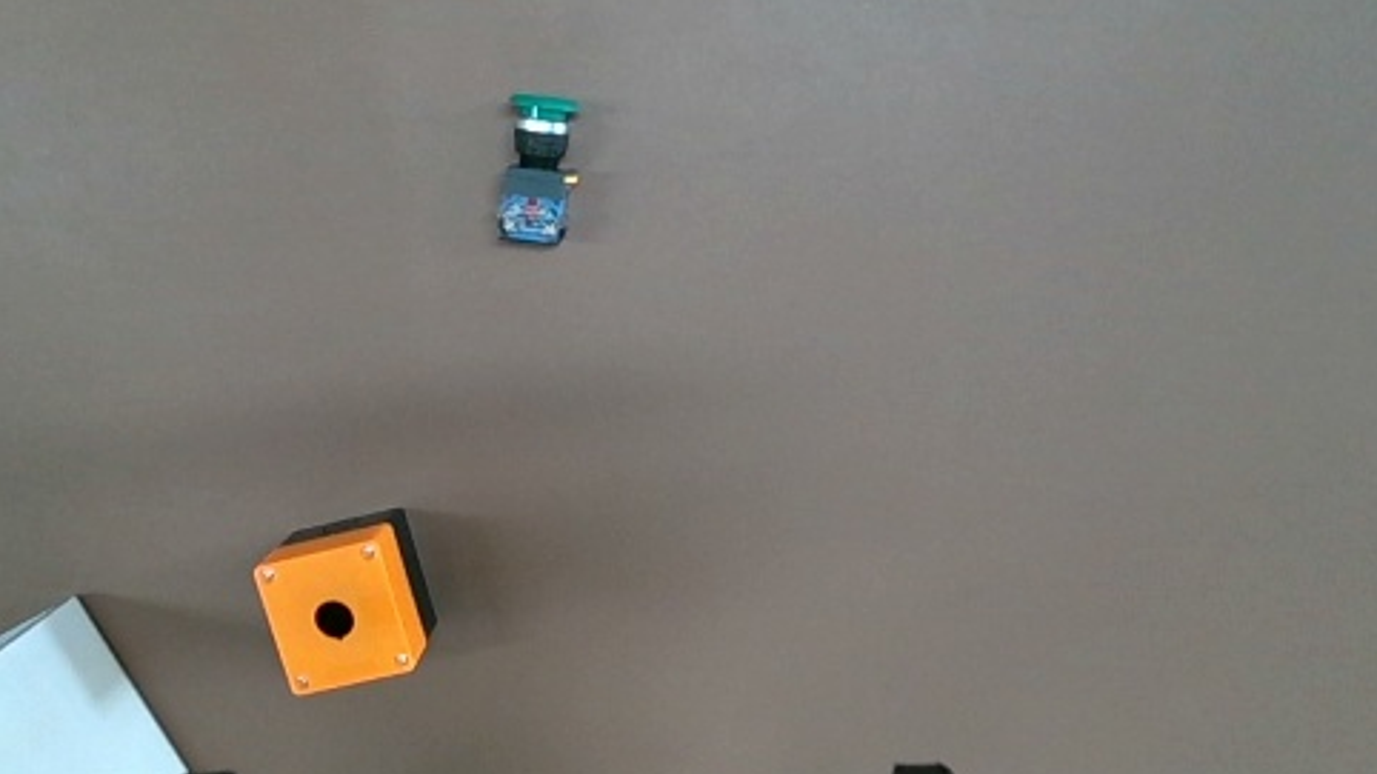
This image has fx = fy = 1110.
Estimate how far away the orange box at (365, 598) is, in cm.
60.8
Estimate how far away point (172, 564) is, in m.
0.667
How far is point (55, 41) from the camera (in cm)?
61.3
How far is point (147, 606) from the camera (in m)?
0.672
